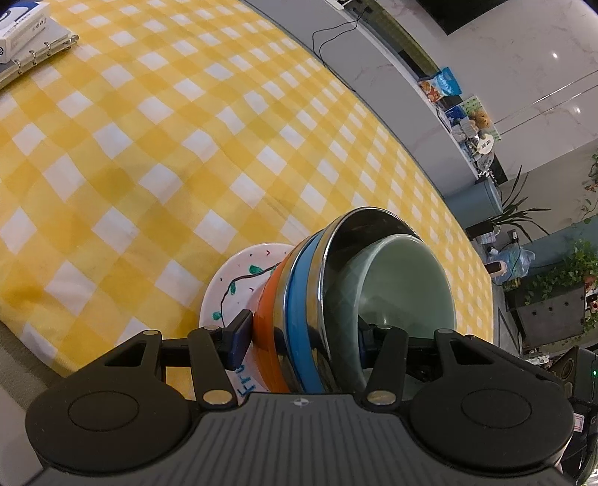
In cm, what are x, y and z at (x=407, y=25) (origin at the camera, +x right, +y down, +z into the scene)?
(64.9, -134.4, 118.8)

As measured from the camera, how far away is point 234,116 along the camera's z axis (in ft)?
0.890

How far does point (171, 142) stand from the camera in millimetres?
217

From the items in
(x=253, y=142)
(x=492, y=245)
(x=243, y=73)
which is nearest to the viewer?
(x=253, y=142)

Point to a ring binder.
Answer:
[29,52]

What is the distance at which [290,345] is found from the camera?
10.8 cm

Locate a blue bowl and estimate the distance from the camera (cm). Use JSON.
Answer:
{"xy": [302, 299], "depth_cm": 11.1}

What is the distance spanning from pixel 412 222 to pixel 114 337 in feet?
1.450

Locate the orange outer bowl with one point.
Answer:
(269, 318)

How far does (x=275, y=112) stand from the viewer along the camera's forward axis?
1.035 ft

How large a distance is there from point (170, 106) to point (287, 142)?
142 mm

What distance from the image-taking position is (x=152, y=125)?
0.208 metres

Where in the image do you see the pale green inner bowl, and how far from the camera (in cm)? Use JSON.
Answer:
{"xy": [404, 283], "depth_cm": 16.8}

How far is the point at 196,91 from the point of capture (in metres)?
0.249

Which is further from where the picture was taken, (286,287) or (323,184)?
(323,184)

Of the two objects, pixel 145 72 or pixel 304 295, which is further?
pixel 145 72

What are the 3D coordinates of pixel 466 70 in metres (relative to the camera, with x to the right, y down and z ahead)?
(1.036, -1.109, 1.245)

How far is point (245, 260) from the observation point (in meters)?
0.209

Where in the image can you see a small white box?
(18, 26)

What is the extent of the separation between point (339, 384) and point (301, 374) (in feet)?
0.053

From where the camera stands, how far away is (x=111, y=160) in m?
0.177

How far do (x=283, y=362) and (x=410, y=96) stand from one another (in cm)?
166.9
